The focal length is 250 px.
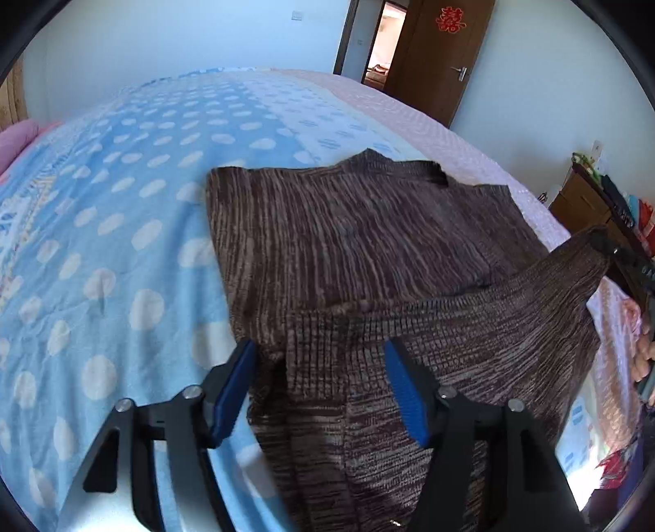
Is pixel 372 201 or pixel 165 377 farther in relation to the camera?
pixel 372 201

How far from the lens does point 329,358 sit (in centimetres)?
13.2

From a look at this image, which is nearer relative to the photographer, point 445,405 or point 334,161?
point 445,405

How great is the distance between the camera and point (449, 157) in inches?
15.77

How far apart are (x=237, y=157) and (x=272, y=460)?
10.93 inches

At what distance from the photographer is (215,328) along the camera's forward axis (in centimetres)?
13.7

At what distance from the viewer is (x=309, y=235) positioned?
180 mm

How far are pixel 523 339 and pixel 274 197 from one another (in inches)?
9.90

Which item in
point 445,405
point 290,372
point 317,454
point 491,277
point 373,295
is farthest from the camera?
point 491,277

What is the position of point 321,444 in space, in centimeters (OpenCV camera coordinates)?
(0.0, 8.0, 10.3)

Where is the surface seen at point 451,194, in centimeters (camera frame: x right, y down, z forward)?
(16.5, -10.7, 27.6)

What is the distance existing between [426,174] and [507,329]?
0.226 m

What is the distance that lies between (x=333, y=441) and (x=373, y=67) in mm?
4908

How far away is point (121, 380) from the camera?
0.341ft

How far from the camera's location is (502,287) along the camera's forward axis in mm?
199

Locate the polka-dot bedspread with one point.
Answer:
(102,229)

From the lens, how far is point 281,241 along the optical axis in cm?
17.3

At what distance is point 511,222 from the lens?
27.5 centimetres
